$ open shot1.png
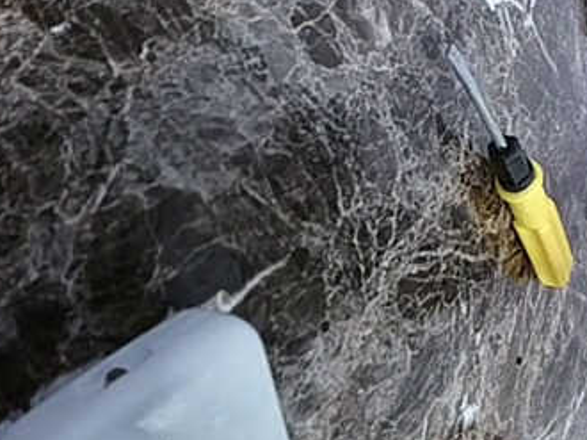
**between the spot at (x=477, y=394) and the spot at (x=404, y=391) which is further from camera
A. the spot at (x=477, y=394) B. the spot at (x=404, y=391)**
A

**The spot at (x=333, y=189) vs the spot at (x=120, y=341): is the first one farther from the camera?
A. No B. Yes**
B

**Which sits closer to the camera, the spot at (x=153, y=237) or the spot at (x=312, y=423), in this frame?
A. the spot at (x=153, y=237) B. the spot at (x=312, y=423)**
A

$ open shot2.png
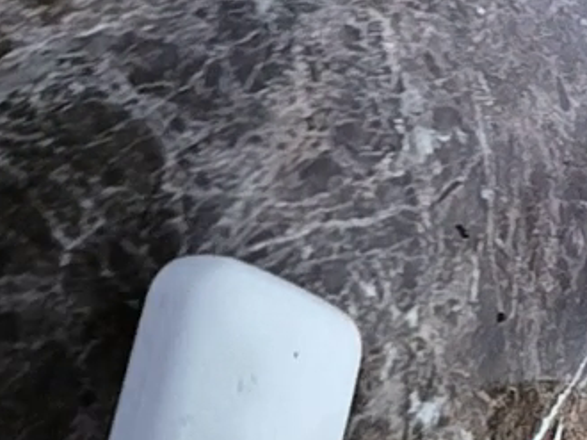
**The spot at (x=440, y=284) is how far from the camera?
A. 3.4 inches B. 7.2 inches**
B

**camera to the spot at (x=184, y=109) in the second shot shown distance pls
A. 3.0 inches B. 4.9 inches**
B

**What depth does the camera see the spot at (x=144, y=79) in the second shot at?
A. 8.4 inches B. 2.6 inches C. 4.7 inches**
C

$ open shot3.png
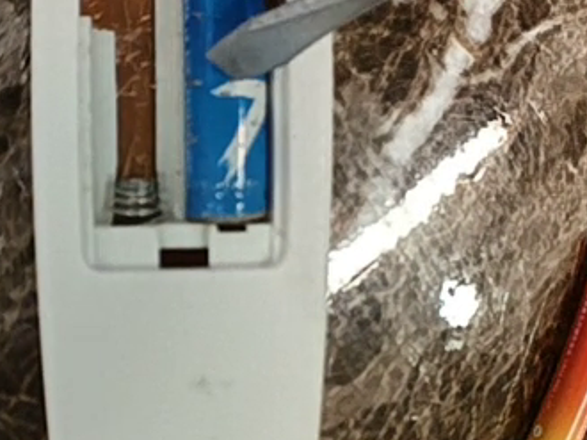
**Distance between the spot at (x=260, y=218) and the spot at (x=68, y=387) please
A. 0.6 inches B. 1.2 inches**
B

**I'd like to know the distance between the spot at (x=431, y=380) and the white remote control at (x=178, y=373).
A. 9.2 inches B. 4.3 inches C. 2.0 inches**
C

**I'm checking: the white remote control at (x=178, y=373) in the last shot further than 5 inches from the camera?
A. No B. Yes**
A

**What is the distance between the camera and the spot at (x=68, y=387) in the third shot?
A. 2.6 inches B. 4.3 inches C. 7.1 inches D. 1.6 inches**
A

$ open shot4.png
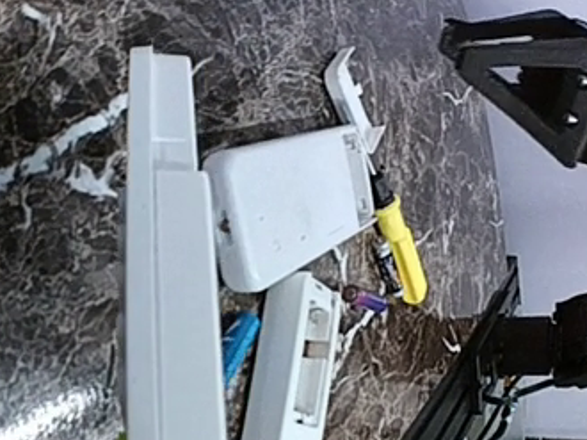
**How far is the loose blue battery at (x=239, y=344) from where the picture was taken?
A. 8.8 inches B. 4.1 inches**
A

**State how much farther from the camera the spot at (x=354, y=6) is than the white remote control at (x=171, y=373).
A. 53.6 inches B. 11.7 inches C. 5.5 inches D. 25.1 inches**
B

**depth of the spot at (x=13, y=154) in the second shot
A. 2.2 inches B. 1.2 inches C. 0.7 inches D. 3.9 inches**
D

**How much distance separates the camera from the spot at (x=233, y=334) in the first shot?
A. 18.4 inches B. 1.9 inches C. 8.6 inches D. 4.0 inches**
D

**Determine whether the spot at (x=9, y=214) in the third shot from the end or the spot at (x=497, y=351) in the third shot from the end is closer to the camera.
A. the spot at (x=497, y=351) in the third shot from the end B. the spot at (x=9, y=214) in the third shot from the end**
B

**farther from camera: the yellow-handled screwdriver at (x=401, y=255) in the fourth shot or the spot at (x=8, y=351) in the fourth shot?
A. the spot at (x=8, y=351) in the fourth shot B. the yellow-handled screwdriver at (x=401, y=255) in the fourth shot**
B

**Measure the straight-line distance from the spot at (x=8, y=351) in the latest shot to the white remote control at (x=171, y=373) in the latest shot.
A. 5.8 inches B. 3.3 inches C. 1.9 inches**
B

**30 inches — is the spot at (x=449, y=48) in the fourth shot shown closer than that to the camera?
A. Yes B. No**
A

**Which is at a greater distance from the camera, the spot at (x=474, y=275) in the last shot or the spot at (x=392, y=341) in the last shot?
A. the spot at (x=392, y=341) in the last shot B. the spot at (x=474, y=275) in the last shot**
B

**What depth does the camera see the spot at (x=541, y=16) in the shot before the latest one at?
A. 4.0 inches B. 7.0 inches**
A

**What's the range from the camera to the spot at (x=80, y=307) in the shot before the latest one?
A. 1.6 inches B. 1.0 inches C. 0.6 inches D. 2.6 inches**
D

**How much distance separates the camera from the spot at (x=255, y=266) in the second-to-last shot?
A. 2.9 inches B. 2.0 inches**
A

